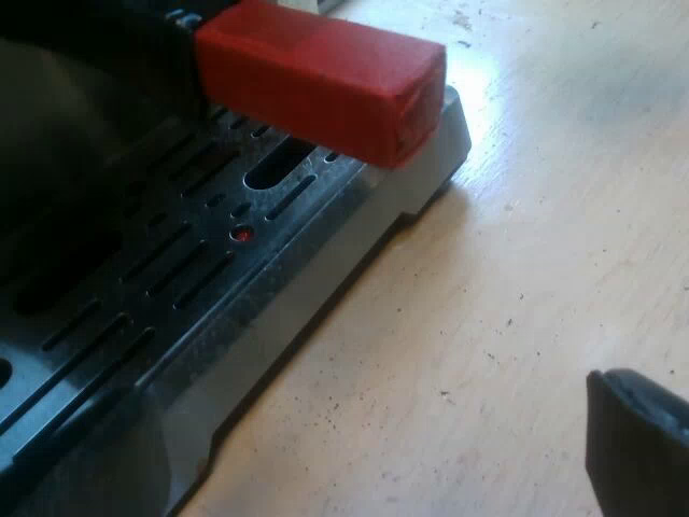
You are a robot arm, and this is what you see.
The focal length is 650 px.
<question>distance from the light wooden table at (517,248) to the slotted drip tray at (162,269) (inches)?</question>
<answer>7.3 inches</answer>
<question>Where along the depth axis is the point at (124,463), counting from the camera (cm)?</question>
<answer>10.3 centimeters</answer>
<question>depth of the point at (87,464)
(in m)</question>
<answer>0.092 meters</answer>
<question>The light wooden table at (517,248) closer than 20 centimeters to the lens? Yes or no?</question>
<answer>no</answer>
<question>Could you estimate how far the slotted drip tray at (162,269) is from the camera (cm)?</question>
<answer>28.3 centimeters</answer>
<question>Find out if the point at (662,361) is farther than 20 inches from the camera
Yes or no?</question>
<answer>no</answer>
